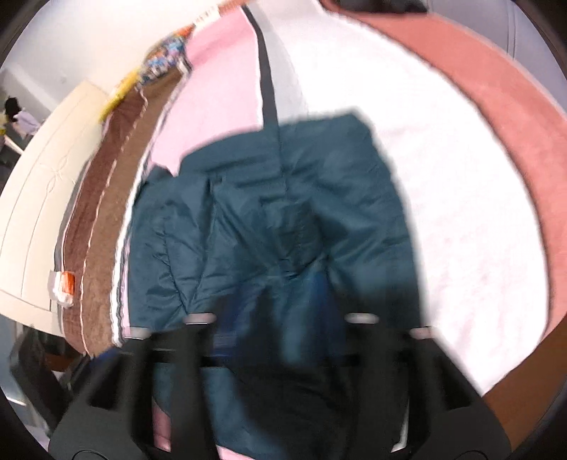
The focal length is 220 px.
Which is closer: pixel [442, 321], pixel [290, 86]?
pixel [442, 321]

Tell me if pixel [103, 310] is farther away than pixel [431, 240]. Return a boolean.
true

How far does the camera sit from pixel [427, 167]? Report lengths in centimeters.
about 20.5 centimetres

